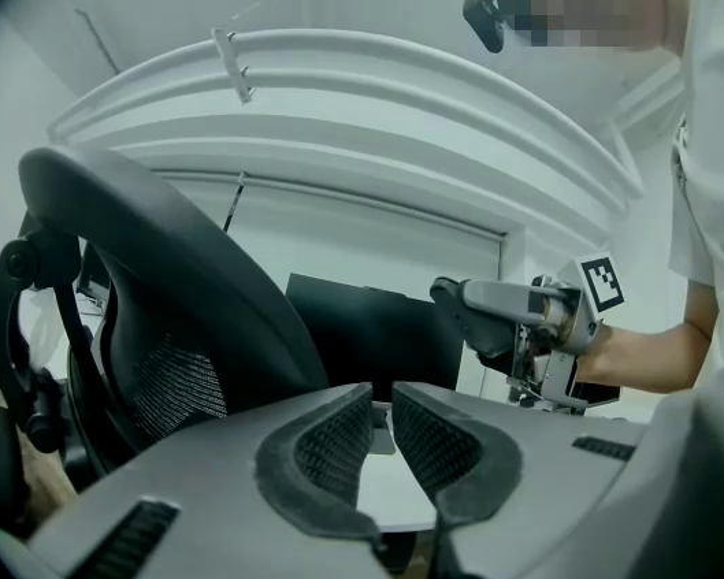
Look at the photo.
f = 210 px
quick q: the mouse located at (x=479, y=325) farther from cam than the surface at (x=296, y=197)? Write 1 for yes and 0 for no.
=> 0
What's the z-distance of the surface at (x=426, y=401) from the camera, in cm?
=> 8.6 cm
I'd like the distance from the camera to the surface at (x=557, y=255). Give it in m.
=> 1.082 m
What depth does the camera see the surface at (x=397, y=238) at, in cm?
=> 120.4 cm
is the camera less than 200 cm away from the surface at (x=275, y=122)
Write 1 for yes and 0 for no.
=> 1
